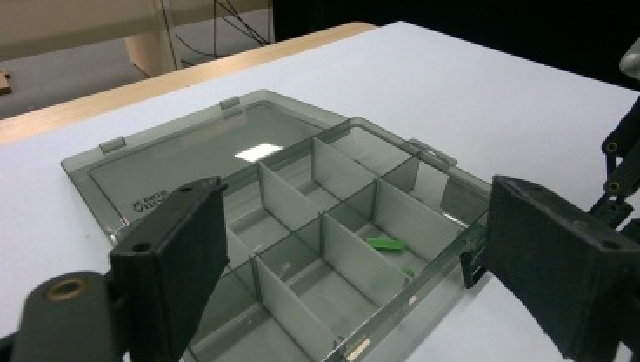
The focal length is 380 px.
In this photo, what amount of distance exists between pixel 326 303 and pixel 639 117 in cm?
19.6

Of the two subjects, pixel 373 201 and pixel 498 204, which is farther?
pixel 373 201

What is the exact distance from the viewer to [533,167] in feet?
1.077

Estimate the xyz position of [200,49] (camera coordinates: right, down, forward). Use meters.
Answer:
(-0.664, -0.734, 2.098)

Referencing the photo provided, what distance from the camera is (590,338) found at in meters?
0.068

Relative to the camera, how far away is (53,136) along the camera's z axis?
1.163 ft

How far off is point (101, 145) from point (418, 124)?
292 mm

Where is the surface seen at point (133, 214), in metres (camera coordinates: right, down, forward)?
(-0.132, 0.024, 0.269)

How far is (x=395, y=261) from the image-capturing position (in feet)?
0.800

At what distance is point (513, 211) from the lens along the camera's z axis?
0.086m

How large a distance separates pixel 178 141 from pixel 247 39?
207.0 cm

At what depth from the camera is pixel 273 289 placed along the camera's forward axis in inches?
7.54

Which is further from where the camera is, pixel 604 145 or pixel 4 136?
pixel 4 136

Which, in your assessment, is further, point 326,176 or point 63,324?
point 326,176

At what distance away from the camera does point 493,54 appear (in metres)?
0.526

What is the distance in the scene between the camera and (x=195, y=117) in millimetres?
367

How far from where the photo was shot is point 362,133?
1.004 ft

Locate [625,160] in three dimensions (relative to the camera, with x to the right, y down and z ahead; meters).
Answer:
(0.166, -0.011, 0.200)

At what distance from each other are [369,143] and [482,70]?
27.5cm

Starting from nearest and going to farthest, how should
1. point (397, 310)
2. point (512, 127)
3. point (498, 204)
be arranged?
point (498, 204)
point (397, 310)
point (512, 127)

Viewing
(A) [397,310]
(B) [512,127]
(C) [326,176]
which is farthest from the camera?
(B) [512,127]

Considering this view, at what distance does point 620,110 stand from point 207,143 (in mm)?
448

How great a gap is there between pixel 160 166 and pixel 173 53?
1.550 meters
